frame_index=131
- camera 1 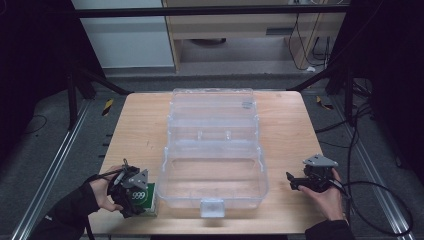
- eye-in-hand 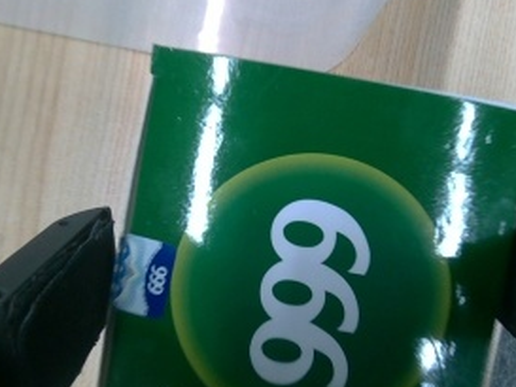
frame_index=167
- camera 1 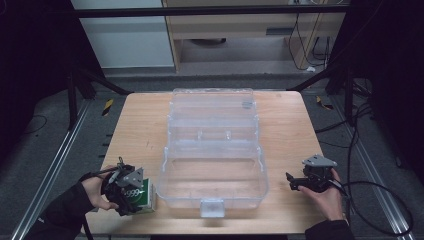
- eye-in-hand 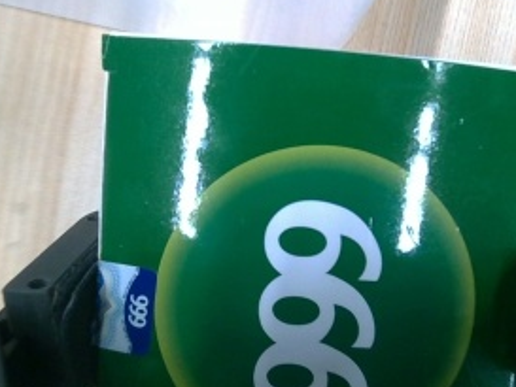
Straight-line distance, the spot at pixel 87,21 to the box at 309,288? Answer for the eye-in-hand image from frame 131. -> approx 13.7 cm
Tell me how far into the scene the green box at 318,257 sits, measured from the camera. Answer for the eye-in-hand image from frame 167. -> About 7.2 cm.
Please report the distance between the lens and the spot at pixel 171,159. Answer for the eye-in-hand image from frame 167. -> About 7.2 cm.
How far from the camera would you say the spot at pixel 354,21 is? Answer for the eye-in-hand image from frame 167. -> Its depth is about 17.0 cm.
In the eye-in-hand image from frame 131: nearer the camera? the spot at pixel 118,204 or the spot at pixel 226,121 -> The spot at pixel 226,121, it seems.
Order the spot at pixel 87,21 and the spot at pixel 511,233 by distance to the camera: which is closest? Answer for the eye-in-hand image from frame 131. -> Closer: the spot at pixel 511,233
